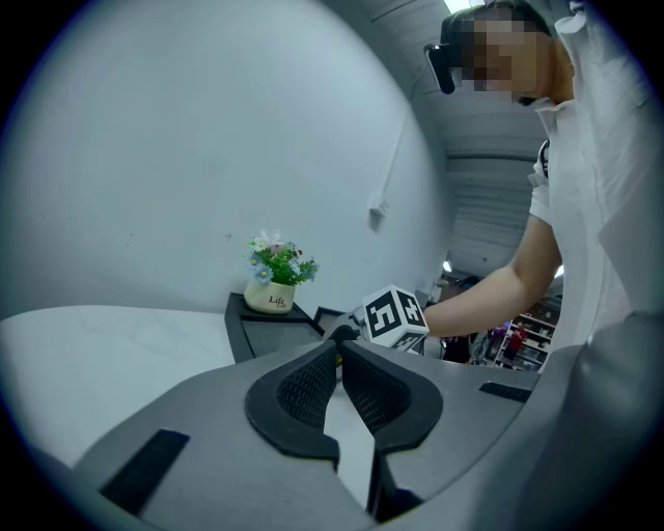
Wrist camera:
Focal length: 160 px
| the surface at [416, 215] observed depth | 103.9 cm |
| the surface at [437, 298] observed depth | 187.3 cm |
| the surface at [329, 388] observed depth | 8.8 cm |
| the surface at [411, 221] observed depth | 100.4 cm |
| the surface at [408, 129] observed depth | 74.9 cm |
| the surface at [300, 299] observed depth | 56.5 cm |
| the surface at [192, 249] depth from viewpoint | 31.0 cm |
